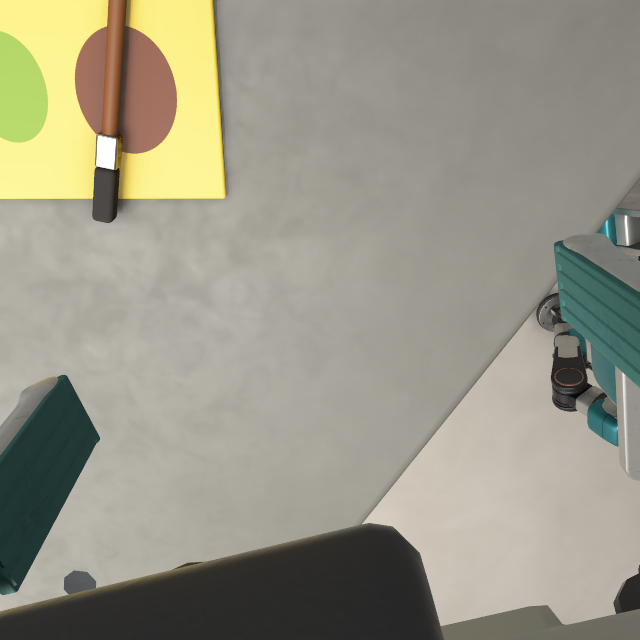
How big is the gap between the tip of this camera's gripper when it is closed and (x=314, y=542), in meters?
0.137

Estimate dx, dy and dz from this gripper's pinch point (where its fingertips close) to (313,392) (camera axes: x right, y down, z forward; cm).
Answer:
(-0.4, 6.3, 38.9)

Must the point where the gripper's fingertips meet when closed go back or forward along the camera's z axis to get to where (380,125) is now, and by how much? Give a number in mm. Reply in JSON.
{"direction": "forward", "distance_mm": 277}

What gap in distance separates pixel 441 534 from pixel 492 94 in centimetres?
149.9

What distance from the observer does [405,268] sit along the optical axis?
1.659 ft

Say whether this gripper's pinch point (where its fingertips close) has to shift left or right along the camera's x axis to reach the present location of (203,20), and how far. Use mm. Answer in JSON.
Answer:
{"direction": "left", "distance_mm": 80}

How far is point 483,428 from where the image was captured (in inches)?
59.91

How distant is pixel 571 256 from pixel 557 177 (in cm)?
35.9

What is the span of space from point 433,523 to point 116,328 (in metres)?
1.383

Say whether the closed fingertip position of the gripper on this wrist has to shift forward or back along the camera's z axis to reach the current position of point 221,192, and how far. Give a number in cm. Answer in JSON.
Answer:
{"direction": "forward", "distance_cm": 29.1}

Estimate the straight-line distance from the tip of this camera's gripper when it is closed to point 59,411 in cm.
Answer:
7.4

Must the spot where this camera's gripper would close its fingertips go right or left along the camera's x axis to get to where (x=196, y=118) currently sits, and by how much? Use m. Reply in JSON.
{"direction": "left", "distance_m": 0.091}

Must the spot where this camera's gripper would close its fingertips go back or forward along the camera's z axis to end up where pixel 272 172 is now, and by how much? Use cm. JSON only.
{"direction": "forward", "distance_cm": 29.1}

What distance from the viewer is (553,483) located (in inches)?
63.71

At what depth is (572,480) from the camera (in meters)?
1.616

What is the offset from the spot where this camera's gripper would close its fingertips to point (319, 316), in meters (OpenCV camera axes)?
(0.001, -0.010, 0.351)

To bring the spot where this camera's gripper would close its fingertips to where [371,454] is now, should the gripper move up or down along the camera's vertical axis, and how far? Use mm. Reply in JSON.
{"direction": "down", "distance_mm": 131}

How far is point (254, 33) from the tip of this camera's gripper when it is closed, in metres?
0.328

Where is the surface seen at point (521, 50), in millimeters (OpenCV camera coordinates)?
(148, -198, 429)

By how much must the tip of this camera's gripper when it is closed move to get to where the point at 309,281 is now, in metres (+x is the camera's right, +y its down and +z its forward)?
(-0.007, -0.041, 0.335)
